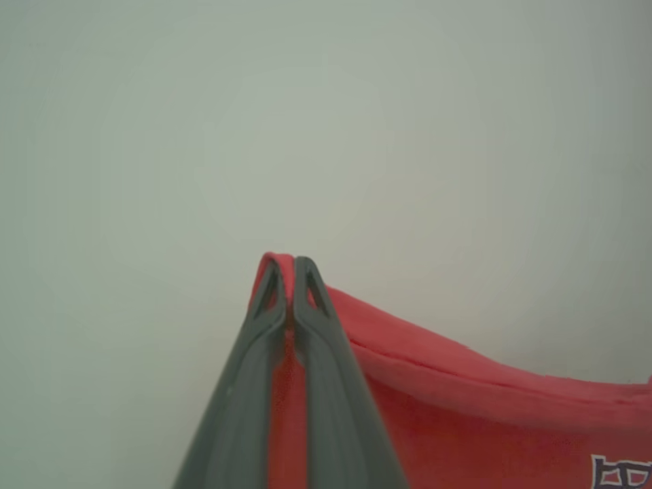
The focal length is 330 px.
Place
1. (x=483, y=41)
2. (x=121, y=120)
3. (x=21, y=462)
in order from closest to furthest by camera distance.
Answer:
(x=21, y=462), (x=121, y=120), (x=483, y=41)

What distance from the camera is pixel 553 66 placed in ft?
1.52

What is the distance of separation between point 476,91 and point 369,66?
14.1 centimetres

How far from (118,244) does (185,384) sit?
0.14 meters

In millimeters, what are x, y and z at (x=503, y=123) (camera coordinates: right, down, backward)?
(226, -155, -448)

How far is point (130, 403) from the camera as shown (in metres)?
0.26

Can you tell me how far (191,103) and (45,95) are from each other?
140mm

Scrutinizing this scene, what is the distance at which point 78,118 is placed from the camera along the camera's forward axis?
0.29 metres

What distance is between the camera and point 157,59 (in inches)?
12.61

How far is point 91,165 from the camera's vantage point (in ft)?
0.95

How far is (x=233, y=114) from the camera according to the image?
34.7 centimetres

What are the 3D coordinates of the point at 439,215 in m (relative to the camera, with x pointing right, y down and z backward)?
(0.149, -0.037, -0.451)

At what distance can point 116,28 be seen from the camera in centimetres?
30.9

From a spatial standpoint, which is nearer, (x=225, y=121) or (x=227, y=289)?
(x=227, y=289)

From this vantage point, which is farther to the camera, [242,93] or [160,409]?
[242,93]

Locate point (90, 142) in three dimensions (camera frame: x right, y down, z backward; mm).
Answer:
(-228, -101, -296)

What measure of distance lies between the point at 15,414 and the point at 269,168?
32.4 cm

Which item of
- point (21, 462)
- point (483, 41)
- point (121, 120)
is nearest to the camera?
point (21, 462)

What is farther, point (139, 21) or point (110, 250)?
point (139, 21)

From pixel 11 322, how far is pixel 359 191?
1.187ft

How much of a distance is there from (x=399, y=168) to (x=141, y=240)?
301mm

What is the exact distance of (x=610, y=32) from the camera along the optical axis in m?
0.49

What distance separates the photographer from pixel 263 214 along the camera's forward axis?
0.37m
